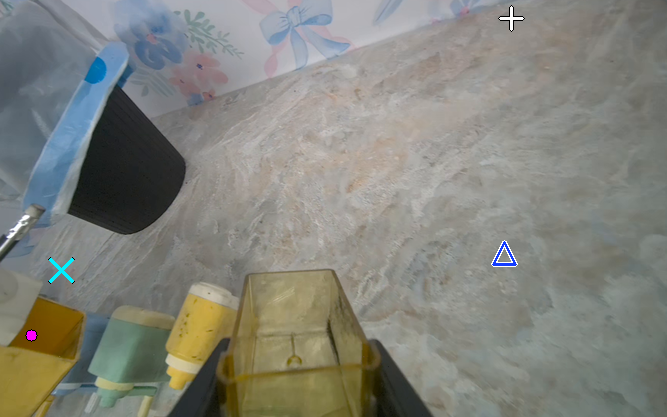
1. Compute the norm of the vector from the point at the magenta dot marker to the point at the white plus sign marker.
0.64 meters.
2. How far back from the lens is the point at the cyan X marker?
0.44 meters.
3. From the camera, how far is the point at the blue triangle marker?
0.27 meters.
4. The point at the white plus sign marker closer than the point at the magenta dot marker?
No.
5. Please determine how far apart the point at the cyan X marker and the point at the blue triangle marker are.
0.71 meters.
